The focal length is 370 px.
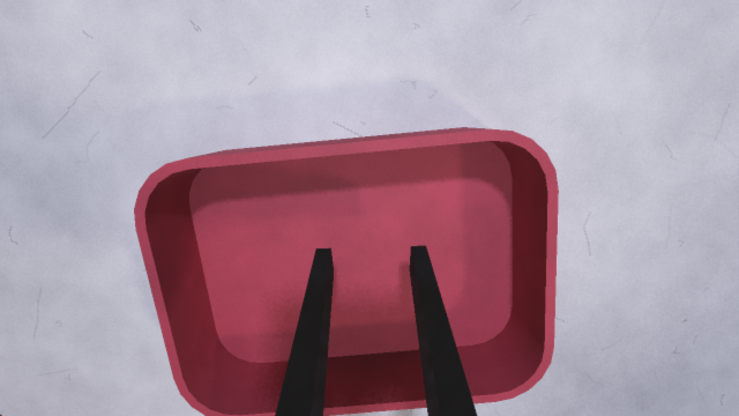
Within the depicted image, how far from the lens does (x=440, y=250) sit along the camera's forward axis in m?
0.183

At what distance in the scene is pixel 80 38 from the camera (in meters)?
0.163

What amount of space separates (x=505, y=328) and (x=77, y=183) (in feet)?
0.742

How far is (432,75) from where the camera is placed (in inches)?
6.57

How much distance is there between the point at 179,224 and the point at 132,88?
66mm

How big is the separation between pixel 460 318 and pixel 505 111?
4.18 inches

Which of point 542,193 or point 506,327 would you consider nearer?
point 542,193

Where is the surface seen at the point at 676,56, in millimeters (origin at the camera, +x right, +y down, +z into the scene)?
(138, -68, 165)

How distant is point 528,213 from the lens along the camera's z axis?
0.160 metres

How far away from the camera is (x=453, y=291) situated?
189 millimetres

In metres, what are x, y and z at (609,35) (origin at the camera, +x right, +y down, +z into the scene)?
(0.107, -0.077, 0.163)

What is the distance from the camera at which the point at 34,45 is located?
163mm

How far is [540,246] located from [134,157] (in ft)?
0.618

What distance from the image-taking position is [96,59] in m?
0.165

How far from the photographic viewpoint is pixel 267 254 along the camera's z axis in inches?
7.22

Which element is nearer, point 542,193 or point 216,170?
point 542,193

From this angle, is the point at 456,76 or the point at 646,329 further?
the point at 646,329
